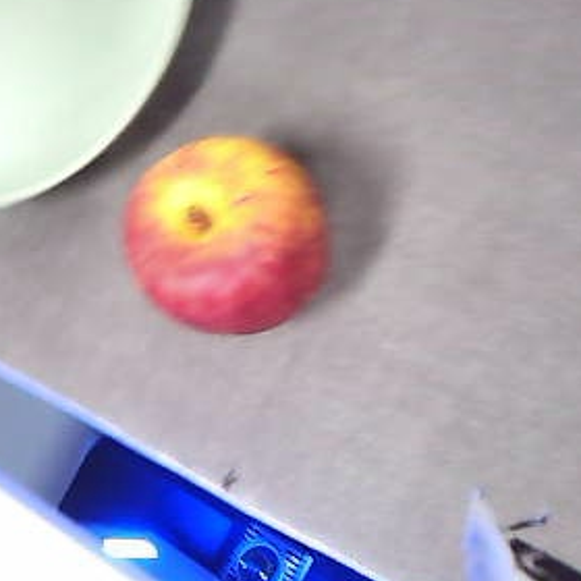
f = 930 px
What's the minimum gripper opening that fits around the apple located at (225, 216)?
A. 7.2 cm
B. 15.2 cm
A.
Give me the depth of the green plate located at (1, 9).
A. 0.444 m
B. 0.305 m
A.
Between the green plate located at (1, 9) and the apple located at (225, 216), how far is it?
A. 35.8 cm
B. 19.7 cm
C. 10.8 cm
B.
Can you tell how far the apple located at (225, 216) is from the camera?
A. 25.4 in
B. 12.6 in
B.
